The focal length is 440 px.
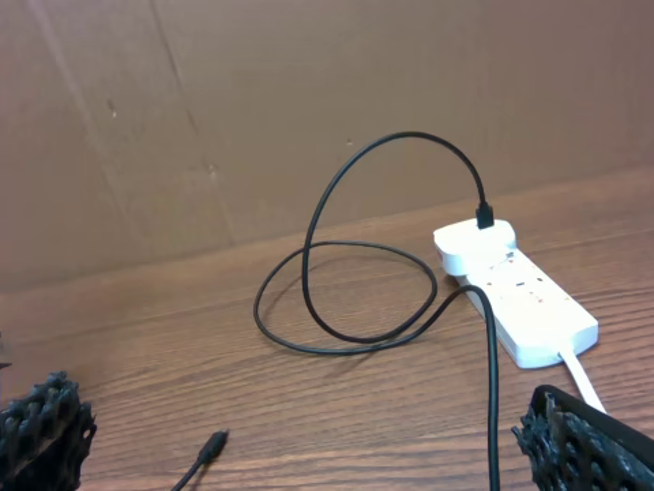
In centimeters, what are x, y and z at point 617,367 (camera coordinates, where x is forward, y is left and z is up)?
(30.7, -19.9, -8.4)

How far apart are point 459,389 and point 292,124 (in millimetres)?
384

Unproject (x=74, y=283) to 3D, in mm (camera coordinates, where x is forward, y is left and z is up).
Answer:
(654, 382, -57)

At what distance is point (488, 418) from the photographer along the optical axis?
0.27 metres

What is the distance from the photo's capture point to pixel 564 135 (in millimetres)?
569

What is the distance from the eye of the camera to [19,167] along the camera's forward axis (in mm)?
601

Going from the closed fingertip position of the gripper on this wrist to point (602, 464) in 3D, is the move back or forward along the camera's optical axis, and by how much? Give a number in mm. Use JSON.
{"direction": "back", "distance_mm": 20}

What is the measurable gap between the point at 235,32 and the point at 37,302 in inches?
18.45

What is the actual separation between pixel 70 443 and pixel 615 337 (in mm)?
364

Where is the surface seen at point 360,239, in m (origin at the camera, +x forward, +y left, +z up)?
(0.570, -0.042, 0.008)

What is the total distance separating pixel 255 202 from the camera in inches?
24.28

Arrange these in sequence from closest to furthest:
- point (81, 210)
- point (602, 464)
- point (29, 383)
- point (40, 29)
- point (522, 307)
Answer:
point (602, 464)
point (522, 307)
point (29, 383)
point (40, 29)
point (81, 210)

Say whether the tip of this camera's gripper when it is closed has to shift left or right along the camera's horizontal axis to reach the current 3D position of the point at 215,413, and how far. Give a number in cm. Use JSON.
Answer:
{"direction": "left", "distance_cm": 8.6}

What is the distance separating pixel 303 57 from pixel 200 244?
0.30 m

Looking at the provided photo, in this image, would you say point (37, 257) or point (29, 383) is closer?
point (29, 383)

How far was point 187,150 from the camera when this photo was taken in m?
0.58

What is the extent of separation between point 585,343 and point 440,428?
0.12m

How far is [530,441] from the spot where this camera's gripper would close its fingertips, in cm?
4.8

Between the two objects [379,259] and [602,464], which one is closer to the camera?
[602,464]

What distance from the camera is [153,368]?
1.387 ft

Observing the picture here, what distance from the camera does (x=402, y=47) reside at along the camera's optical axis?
52.4 centimetres

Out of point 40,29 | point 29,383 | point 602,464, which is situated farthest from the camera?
point 40,29

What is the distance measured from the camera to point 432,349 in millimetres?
363

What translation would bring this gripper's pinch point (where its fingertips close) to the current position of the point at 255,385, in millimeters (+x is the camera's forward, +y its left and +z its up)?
(277, 57, -83)

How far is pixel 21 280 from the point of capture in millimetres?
687

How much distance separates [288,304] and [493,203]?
0.993 feet
